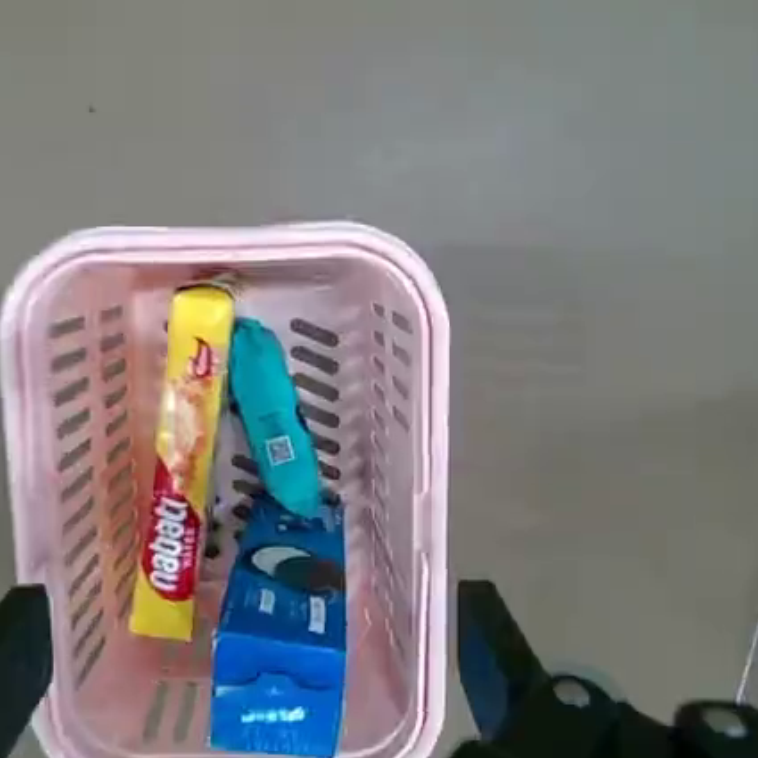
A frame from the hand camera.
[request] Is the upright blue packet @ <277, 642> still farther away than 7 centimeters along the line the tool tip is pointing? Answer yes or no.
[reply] Yes.
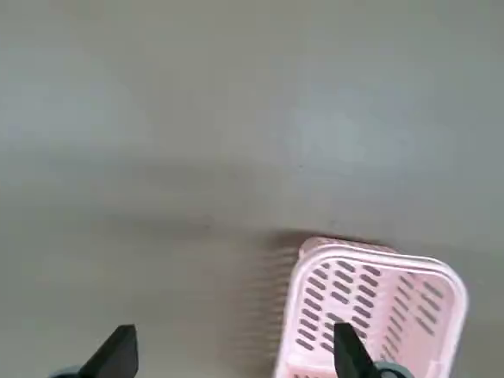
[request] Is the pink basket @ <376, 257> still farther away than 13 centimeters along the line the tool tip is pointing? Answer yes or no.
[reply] Yes.
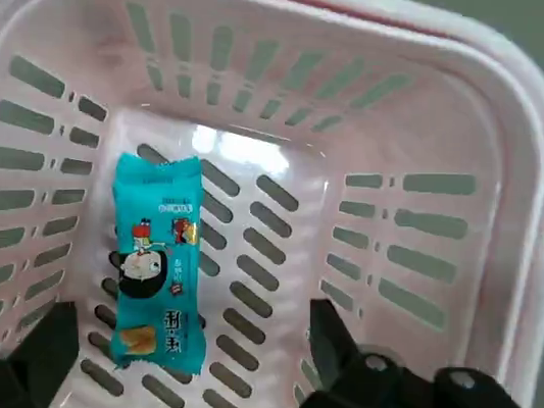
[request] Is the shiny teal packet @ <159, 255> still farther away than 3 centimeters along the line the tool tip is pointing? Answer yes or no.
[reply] Yes.
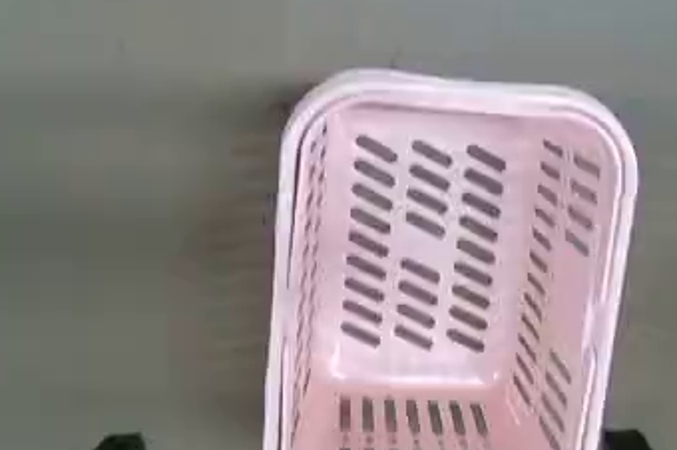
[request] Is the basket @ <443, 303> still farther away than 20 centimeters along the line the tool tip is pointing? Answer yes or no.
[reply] Yes.
